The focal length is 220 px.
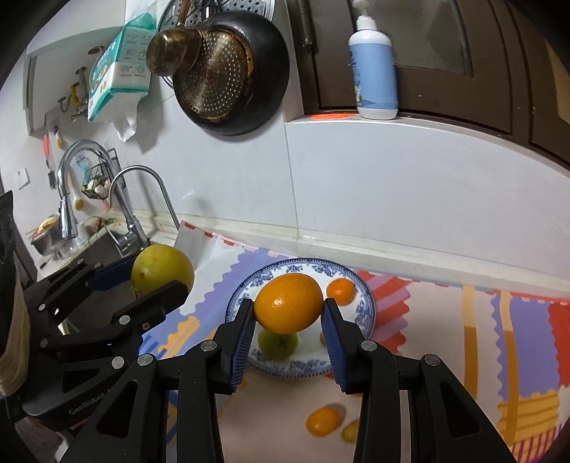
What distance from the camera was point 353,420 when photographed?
17.6 cm

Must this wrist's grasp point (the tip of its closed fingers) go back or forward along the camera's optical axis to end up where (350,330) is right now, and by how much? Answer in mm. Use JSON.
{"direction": "back", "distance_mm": 40}

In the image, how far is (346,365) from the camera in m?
0.069

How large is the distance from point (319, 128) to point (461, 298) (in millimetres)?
344

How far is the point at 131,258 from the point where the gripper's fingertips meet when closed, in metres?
0.126

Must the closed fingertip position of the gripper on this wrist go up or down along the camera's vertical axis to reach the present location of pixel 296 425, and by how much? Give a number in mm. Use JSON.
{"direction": "down", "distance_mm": 162}

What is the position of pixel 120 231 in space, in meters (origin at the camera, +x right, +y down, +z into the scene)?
(-0.689, -0.054, 0.710)

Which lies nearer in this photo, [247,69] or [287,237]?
[247,69]

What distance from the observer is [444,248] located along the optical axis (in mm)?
283

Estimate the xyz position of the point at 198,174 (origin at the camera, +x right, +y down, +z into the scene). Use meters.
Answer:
(-0.194, -0.151, 0.427)

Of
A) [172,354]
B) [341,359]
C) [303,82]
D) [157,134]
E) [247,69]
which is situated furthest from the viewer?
[157,134]

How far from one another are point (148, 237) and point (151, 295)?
618 millimetres

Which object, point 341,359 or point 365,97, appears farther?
point 365,97

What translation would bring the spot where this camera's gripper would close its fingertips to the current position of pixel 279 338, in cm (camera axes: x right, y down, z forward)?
(-1.2, 7.1, 10.8)

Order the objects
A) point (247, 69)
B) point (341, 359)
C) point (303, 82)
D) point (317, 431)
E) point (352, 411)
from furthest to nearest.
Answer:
point (303, 82) > point (247, 69) > point (352, 411) > point (317, 431) > point (341, 359)

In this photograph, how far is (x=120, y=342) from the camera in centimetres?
7.8

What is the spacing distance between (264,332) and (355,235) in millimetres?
211

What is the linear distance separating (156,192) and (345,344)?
0.647 m

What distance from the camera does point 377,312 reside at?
11.58 inches

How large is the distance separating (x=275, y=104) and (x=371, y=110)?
13.2 centimetres

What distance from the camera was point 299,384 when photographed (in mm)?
225

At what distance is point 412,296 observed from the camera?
300mm

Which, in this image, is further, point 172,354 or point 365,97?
point 172,354

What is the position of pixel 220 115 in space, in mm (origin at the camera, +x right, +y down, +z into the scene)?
(-102, -195, 277)

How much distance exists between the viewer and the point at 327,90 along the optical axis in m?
0.288

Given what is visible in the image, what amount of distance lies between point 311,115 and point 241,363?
34.2 cm

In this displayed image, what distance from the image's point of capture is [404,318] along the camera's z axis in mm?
275
